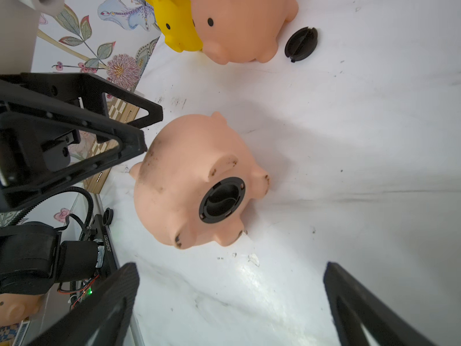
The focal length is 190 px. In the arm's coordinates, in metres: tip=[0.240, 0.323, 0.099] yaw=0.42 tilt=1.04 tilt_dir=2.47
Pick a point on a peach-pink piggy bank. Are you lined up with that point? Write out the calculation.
Peach-pink piggy bank: pixel (238, 26)
Going straight down, the gripper lands at: (295, 269)
Offset right in the image ≈ -0.002 m
Offset up in the image ≈ 0.194 m
Image right, in the arm's axes = (cos(yaw), sin(yaw)) = (cos(0.42), sin(0.42)) = (0.913, 0.408)
Image up, in the arm's axes = (-sin(yaw), cos(yaw)) = (-0.408, 0.913)
Move = offset right * image right + offset up * image up = -0.002 * (0.913, 0.408) + 0.194 * (-0.408, 0.913) = (-0.081, 0.176) m
Goal = tip + move = (0.240, 0.323) + (-0.081, 0.176) = (0.159, 0.499) m
Distance to move = sqrt((-0.081)^2 + 0.176^2) = 0.194 m
Lined up (within 0.02 m)? 0.194 >= 0.02, so no
